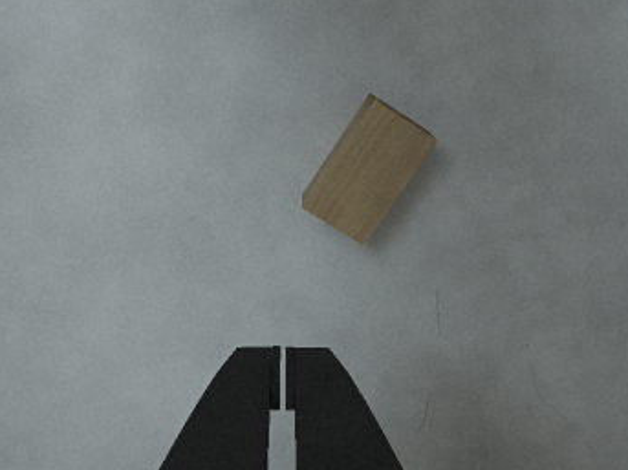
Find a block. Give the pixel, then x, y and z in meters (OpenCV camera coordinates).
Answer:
[367, 169], at (0.018, -0.023, 0.252)

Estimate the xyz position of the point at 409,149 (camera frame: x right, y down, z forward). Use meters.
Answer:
(0.033, -0.030, 0.250)

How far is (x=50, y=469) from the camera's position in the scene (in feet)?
1.02

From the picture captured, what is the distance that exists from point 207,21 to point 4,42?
73 mm

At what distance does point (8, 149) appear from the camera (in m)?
0.27

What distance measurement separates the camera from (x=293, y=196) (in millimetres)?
273

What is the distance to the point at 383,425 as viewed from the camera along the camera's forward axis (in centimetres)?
30.6

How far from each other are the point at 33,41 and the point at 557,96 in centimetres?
18.9

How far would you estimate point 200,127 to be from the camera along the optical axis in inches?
10.39

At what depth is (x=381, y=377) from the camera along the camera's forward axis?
0.981 ft

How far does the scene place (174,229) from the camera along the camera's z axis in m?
0.28

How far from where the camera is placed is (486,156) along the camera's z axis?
27.0 centimetres

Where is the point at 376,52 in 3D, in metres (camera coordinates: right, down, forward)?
(0.022, -0.066, 0.257)

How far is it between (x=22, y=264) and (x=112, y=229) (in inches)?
1.51
